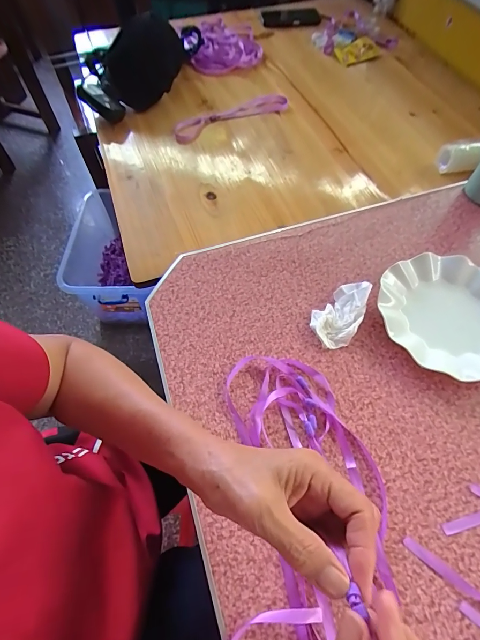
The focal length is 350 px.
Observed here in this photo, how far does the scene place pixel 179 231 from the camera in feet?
2.193

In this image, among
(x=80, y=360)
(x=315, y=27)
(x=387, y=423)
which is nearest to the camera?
(x=80, y=360)

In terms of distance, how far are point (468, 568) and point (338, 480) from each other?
22.6 cm

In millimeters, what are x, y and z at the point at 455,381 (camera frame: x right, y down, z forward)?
(261, 75, 418)

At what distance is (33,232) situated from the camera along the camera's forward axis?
1536mm

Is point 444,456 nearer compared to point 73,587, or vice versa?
point 73,587

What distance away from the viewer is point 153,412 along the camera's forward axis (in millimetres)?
298

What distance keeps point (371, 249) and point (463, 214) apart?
0.174m

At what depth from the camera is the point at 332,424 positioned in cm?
39.5

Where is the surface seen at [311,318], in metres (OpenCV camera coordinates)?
(0.095, -0.003, 0.461)

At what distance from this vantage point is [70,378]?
0.345 meters

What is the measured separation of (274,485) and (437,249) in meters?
0.455

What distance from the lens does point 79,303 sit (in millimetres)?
1355

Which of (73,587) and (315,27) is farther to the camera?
(315,27)

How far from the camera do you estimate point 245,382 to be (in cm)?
42.5

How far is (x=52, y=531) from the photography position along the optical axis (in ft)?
0.845

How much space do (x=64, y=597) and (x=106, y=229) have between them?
1368mm

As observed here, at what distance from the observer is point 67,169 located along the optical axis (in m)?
2.066

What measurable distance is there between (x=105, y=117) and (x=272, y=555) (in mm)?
872

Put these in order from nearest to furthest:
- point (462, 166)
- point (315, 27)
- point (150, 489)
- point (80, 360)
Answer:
point (80, 360), point (150, 489), point (462, 166), point (315, 27)

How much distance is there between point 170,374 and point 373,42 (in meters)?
0.897

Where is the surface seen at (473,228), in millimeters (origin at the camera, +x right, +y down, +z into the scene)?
(364, -143, 537)

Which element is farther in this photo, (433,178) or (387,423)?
(433,178)
